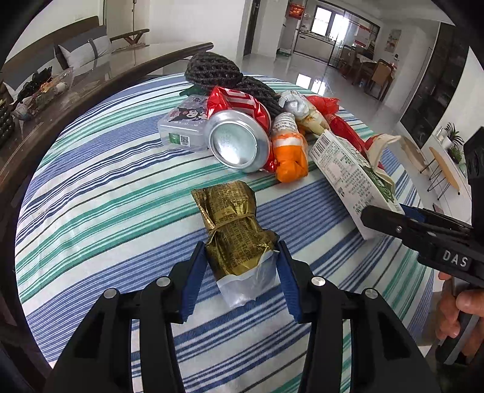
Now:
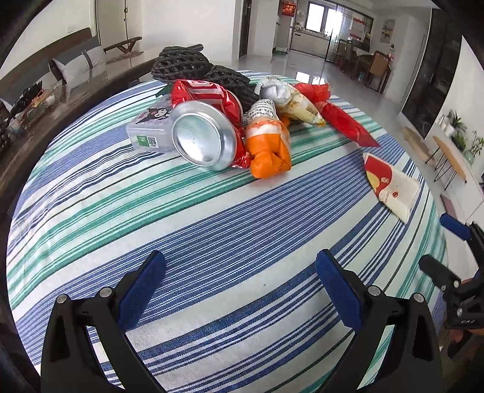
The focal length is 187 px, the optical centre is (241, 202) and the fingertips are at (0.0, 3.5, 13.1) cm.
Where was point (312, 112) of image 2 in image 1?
[324, 127]
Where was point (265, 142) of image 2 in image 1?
[290, 152]
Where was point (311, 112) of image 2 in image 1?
[323, 128]
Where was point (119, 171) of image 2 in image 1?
[150, 165]
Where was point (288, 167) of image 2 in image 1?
[305, 173]
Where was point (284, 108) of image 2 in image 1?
[301, 121]
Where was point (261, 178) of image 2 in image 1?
[284, 182]
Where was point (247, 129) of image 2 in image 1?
[274, 139]
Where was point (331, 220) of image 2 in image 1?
[338, 218]
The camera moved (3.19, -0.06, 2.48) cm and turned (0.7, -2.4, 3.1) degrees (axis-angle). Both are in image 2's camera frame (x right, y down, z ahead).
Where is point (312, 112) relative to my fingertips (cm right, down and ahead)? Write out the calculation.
Same point in image 1: (324, 127)
Lens distortion: too large to triangulate
Estimated depth ≈ 17.8 cm
Right of the camera ≈ 7.8 cm
Down from the camera ≈ -10.1 cm
From the fingertips = (right, down, depth) - fingertips = (7.8, -10.1, 17.8) - (0.0, 3.5, 13.1) = (7.8, -13.6, 4.7) cm
Between the fingers? no
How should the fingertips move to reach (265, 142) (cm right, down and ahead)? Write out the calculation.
Same point in image 1: (290, 152)
Lens distortion: small
Corrected for the turn = (290, 152) rotated by (-0.7, 2.4, -3.1) degrees = (296, 151)
Parallax in x = 296 - 265 = 31 px
Pixels from centre = 296 - 241 = 55 px
Depth = (focal length * move right - pixels from centre * move ahead) / parallax = (187 * 3.19 - 55 * 2.48) / 31 = (596.53 - 136.4) / 31 = 460.13 / 31 = 14.8 cm
Right of the camera ≈ 2.0 cm
Down from the camera ≈ -5.1 cm
From the fingertips = (right, down, depth) - fingertips = (2.0, -5.1, 14.8) - (0.0, 3.5, 13.1) = (2.0, -8.6, 1.7) cm
Between the fingers? no
